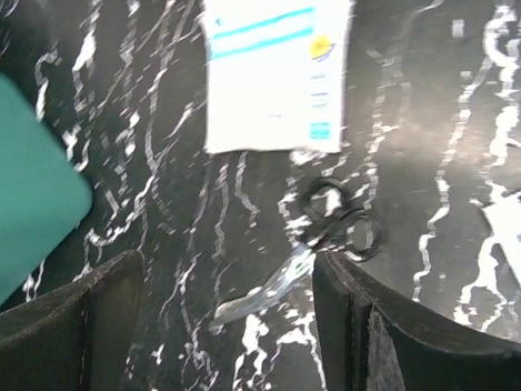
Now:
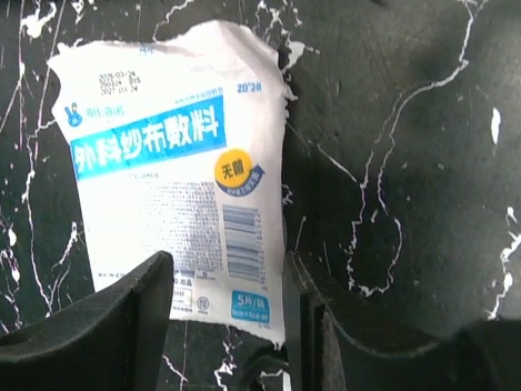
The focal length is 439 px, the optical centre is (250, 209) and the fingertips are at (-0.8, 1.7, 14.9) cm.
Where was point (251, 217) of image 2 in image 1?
[328, 73]
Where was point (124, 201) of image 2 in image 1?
[244, 71]
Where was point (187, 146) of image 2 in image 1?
[290, 35]
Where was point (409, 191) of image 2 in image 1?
[414, 65]
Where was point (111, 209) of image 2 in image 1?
[234, 77]
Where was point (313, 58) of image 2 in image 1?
out of view
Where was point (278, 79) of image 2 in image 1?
[347, 0]
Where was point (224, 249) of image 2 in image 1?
[309, 96]
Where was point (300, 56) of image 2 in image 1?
out of view
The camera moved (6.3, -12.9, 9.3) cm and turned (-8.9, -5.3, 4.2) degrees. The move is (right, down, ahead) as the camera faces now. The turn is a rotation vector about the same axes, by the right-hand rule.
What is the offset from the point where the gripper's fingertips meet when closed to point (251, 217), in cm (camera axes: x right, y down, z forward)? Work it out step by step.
In image 1: (328, 73)
Lens distortion: small
Corrected for the turn = (328, 73) rotated by (8.9, 5.3, -4.2) degrees = (364, -18)
Shift in y = -18 - 217 = -235 px
Pixels from centre = -18 - 209 = -227 px
Depth = (focal length × move down - pixels from centre × move ahead) / shift = (439 × (-12.9) - (-227) × 9.3) / (-235) = (-5663.1 - (-2111.1)) / (-235) = -3552 / (-235) = 15.1 cm
Right of the camera = (x - centre x) × depth / focal length = (251 - 250) × 15.1 / 439 = 0.0 cm
Down from the camera = (y - centre y) × depth / focal length = (217 - 209) × 15.1 / 439 = 0.3 cm
From the fingertips = (right, down, depth) - fingertips = (0.0, 0.3, 15.1) - (-0.8, 1.7, 14.9) = (0.8, -1.4, 0.2) cm
Would closing now pinch that exact spot? maybe
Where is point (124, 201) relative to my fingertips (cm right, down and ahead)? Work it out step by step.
In image 1: (244, 71)
Lens distortion: small
Corrected for the turn = (244, 71) rotated by (8.9, 5.3, -4.2) degrees = (272, -9)
Shift in y = -9 - 201 = -210 px
Pixels from centre = -9 - 209 = -218 px
Depth = (focal length × move down - pixels from centre × move ahead) / shift = (439 × (-12.9) - (-218) × 9.3) / (-210) = (-5663.1 - (-2027.4)) / (-210) = -3635.7 / (-210) = 17.3 cm
Right of the camera = (x - centre x) × depth / focal length = (124 - 250) × 17.3 / 439 = -5.0 cm
Down from the camera = (y - centre y) × depth / focal length = (201 - 209) × 17.3 / 439 = -0.3 cm
From the fingertips = (right, down, depth) - fingertips = (-5.0, -0.3, 17.3) - (-0.8, 1.7, 14.9) = (-4.2, -2.0, 2.4) cm
Would closing now pinch that exact spot? no
